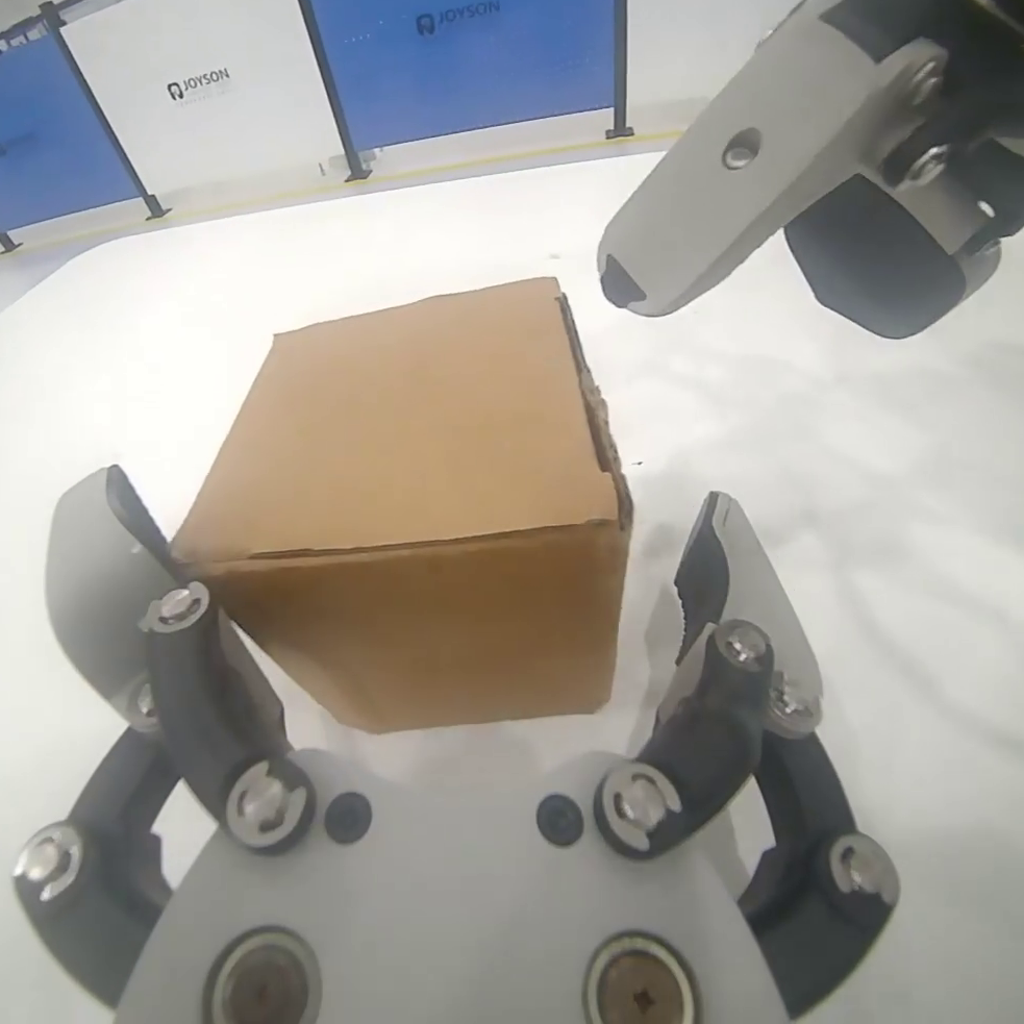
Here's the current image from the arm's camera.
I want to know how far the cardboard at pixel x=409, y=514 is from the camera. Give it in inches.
3.3 in
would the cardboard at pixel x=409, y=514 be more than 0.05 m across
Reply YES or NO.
YES
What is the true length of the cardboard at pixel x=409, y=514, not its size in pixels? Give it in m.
0.110 m
